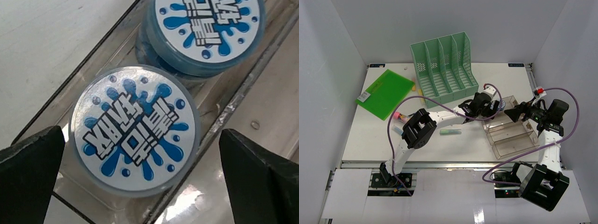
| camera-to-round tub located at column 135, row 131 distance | 141 mm |
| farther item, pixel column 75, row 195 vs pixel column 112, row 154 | pixel column 75, row 195 |
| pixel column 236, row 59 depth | 153 mm |
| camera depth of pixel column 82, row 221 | 201 mm |
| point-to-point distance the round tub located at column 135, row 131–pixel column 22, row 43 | 120 mm |
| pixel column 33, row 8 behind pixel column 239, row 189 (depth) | 90 mm |
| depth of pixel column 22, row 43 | 205 mm |
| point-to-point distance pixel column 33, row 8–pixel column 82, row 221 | 155 mm |
